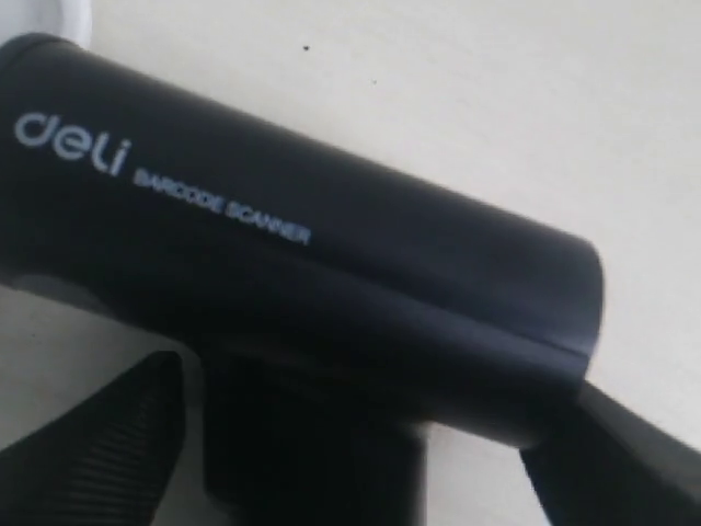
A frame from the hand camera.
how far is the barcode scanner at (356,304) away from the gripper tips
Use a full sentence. The gap from the gripper tips to the barcode scanner at (356,304) is around 0.050m.
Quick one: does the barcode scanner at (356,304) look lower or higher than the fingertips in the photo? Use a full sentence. The barcode scanner at (356,304) is higher in the photo.
